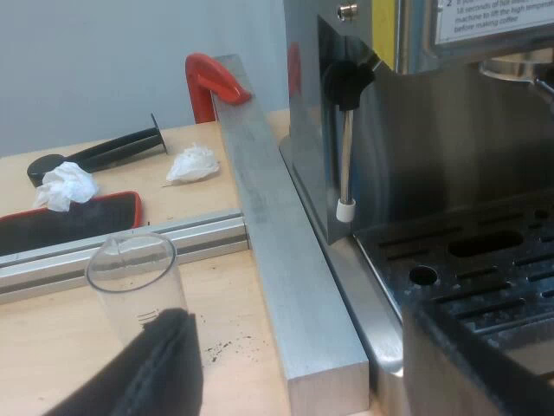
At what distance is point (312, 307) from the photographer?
1.165 feet

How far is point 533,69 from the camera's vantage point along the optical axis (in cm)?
26.8

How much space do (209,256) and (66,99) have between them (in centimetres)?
51.9

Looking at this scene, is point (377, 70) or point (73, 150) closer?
point (377, 70)

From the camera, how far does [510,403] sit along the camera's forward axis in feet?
0.241

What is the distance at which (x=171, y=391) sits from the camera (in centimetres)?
9.8

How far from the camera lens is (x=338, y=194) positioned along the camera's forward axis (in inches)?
14.73

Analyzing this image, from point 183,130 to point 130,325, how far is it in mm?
416

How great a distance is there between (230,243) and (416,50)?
0.979ft

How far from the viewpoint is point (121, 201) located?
1.779 ft

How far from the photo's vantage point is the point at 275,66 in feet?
2.991

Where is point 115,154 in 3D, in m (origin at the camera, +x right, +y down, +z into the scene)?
(-0.198, -0.078, 0.619)

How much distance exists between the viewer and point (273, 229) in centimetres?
42.5

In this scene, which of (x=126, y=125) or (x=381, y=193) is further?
(x=126, y=125)

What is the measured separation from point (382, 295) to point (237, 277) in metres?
0.149

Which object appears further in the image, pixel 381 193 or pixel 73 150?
pixel 73 150

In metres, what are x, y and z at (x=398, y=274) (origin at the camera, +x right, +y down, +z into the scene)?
(0.079, 0.037, 0.363)

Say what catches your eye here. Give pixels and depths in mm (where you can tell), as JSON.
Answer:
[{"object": "red clamp", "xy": [212, 78], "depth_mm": 637}, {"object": "espresso machine", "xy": [434, 157], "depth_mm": 375}, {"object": "black red-edged mat", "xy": [69, 224], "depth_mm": 520}, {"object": "measuring glass", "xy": [133, 277]}, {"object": "long metal bar", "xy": [277, 242], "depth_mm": 412}]
